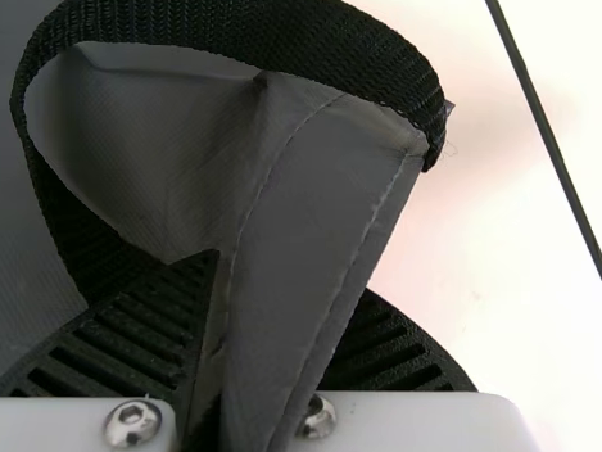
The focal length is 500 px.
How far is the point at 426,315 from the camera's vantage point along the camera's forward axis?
0.385 meters

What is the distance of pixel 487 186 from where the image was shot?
17.34 inches

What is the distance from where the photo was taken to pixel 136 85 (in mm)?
287

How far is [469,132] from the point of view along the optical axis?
446mm

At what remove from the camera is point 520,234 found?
44.5 cm

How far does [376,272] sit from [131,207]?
7.34 inches

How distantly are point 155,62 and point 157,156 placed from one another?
0.203 feet

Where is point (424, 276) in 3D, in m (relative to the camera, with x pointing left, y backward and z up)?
(-0.095, -0.390, -0.039)

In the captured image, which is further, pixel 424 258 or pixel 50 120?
pixel 424 258

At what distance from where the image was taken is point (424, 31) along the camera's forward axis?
452mm

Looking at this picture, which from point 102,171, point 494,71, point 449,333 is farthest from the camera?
point 494,71

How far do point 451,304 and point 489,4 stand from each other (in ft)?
1.017

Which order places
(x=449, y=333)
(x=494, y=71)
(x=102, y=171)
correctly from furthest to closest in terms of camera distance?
(x=494, y=71), (x=449, y=333), (x=102, y=171)

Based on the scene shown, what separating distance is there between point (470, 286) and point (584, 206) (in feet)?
0.575

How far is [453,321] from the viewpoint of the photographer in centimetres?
39.2

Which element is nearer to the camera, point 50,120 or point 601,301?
point 50,120

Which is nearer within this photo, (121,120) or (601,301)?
(121,120)

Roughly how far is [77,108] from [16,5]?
0.088m

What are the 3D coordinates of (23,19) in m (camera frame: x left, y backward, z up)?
(0.166, -0.291, 0.124)

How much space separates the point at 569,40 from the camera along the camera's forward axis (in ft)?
1.784

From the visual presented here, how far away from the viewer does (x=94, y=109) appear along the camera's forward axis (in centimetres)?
26.8

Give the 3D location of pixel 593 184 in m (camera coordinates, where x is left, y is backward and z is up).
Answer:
(-0.291, -0.505, 0.042)

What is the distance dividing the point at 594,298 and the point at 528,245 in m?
0.087
